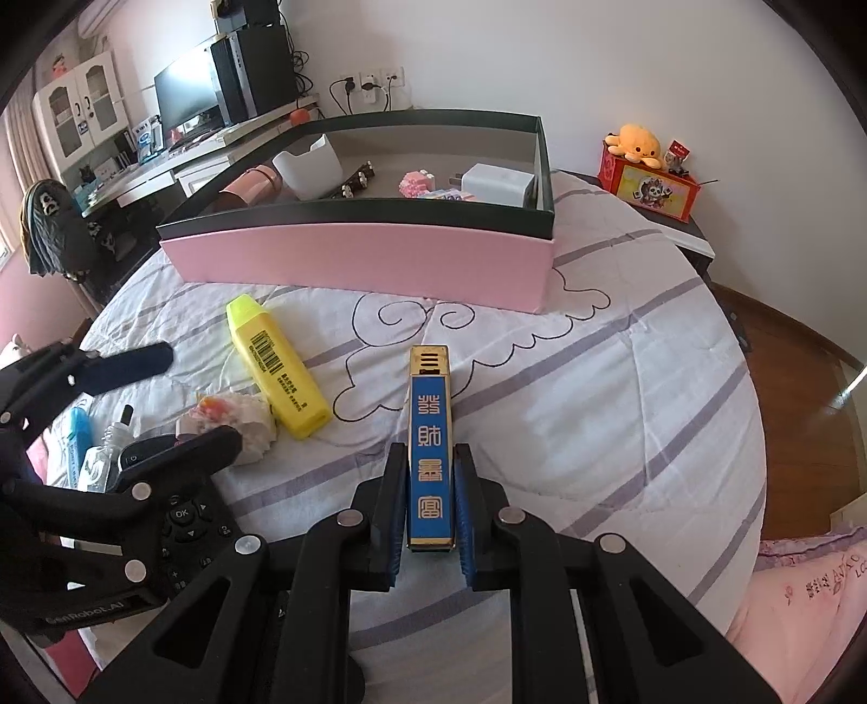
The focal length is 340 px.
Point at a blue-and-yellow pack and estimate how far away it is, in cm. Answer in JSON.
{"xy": [428, 507], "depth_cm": 9.7}
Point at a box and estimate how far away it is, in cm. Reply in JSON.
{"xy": [651, 189], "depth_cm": 77.5}
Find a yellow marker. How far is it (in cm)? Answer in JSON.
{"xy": [275, 365], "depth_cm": 14.7}
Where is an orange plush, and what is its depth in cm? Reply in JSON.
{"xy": [636, 143], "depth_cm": 68.8}
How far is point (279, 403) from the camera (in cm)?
13.7
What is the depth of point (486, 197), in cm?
22.1
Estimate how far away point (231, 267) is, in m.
0.197
